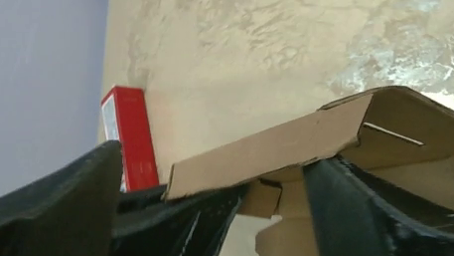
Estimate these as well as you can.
[request] left or right of the gripper, the thin brown cardboard paper box at 432,150? Answer in a sentence.
[reply] To line up with the thin brown cardboard paper box at 432,150, the gripper must shift right.
[request] Report the distance the thin brown cardboard paper box at 432,150 lies ahead of the fingertips along the gripper's heading. Answer in a sentence.
[reply] Along the gripper's pointing direction, the thin brown cardboard paper box at 432,150 lies ahead of the fingertips by 19 mm.
